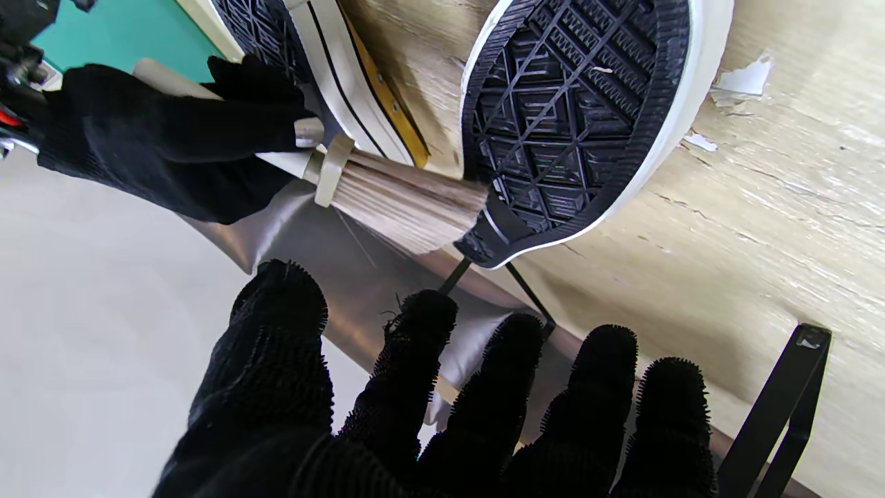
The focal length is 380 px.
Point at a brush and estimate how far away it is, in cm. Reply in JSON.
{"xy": [419, 206], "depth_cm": 18.7}
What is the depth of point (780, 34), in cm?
11.5
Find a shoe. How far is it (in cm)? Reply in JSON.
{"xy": [591, 70], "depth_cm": 12.0}
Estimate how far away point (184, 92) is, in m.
0.176
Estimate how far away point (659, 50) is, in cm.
10.5
